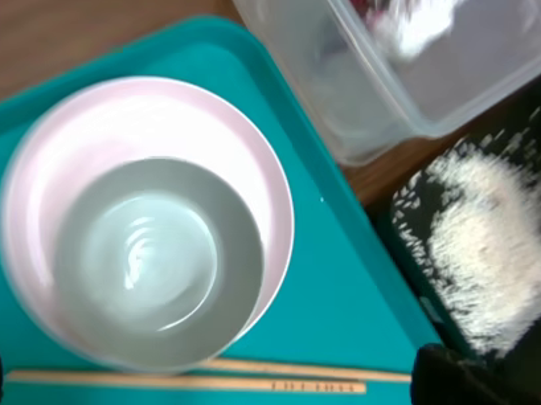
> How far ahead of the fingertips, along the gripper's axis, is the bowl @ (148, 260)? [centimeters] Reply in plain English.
Counting only the direction the gripper points, the bowl @ (148, 260) is ahead of the jaw tips by 17.0 centimeters.
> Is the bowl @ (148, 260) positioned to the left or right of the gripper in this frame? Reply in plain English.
In this image, the bowl @ (148, 260) sits on the gripper's left.
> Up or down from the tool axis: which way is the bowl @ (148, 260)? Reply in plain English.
To aim directly at the bowl @ (148, 260), the end effector must shift, in its own frame, down.
